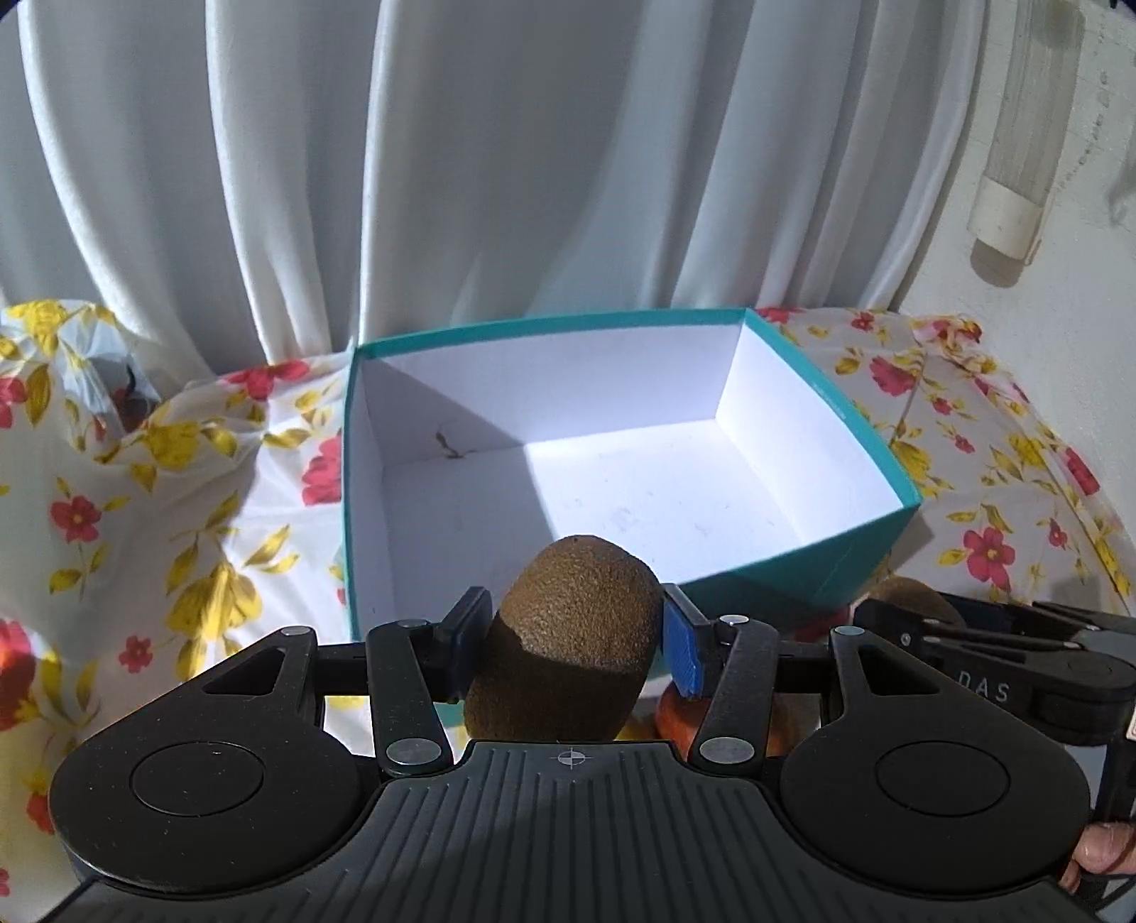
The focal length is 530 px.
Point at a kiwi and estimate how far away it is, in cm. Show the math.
Pixel: (574, 632)
Edge pixels: (492, 623), (646, 674)
Apparent span = √((646 − 492)² + (674 − 623)²) = 162 px
True span ≈ 4.0 cm
Distance = focal length × true span / apparent span = 530 × 4.0 / 162 = 13.1 cm
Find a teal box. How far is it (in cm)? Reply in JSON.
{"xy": [692, 440], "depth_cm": 41.9}
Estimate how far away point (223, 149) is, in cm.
27.2
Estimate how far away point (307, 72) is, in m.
0.274
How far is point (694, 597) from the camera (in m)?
0.207
